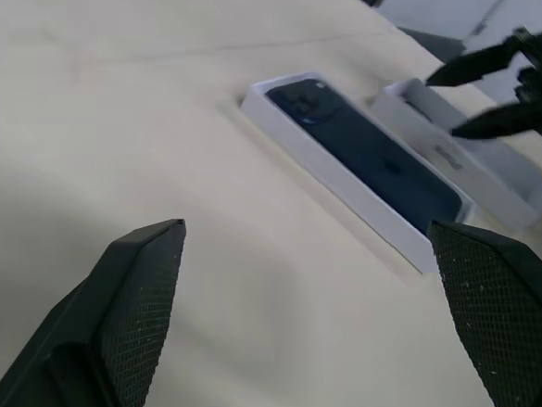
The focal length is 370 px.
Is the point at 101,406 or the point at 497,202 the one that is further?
the point at 497,202

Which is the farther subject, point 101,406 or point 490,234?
point 490,234

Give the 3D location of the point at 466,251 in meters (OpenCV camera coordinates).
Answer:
(0.045, 0.011, 0.083)

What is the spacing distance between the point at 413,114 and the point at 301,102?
134mm

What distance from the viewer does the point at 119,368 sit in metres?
0.061

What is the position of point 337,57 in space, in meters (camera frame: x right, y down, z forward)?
(0.076, -0.164, 0.409)

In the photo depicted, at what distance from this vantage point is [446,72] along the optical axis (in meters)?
0.323

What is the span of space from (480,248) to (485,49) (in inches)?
12.28

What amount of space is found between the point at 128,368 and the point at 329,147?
19.2cm

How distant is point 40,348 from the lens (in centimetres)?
5.6

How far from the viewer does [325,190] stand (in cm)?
23.7

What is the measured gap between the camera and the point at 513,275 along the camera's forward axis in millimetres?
66

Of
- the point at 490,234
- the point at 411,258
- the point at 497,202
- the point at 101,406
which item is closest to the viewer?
the point at 101,406

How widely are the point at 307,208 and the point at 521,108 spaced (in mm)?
186

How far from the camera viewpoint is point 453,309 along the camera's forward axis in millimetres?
89

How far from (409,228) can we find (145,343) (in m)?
0.180

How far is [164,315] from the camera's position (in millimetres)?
84

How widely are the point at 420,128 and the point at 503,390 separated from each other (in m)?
0.300

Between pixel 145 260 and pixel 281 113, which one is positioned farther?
pixel 281 113

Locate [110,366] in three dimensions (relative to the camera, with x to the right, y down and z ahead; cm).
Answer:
(-2.6, 2.6, 5.9)

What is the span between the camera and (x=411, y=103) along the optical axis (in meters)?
0.396

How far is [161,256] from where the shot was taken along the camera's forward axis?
83 millimetres

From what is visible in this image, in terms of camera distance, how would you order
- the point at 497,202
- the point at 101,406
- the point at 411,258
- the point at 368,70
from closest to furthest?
the point at 101,406
the point at 411,258
the point at 497,202
the point at 368,70
